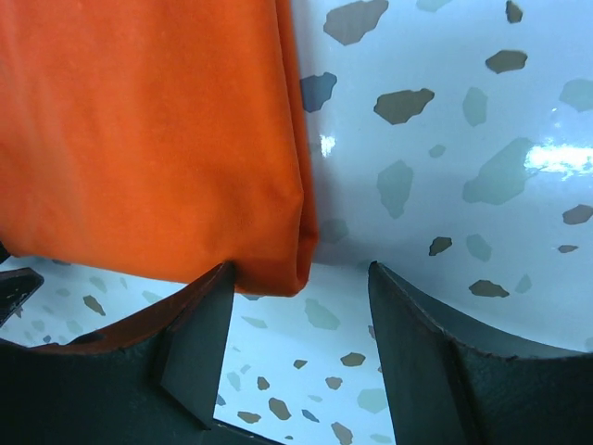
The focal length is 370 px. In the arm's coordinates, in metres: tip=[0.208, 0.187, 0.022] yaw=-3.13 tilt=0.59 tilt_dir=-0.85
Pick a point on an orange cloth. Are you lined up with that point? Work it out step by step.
Orange cloth: pixel (155, 161)
Where the gripper would land: (300, 272)
Offset right in the picture ≈ -0.060 m
Offset up in the picture ≈ 0.043 m
Picture right, in the arm's axes = (cos(yaw), sin(yaw)) = (cos(-3.13), sin(-3.13)) = (-1.000, -0.012)
Picture up, in the arm's axes = (-sin(yaw), cos(yaw)) = (0.012, -1.000)
Move = offset right * picture right + offset up * picture up = -0.060 * (-1.000, -0.012) + 0.043 * (0.012, -1.000) = (0.061, -0.042) m
Target = tip + move = (0.208, 0.187) + (0.061, -0.042) = (0.269, 0.145) m
Length of the move = sqrt(0.061^2 + (-0.042)^2) = 0.074 m
Lined up (within 0.02 m)? 0.074 >= 0.02, so no
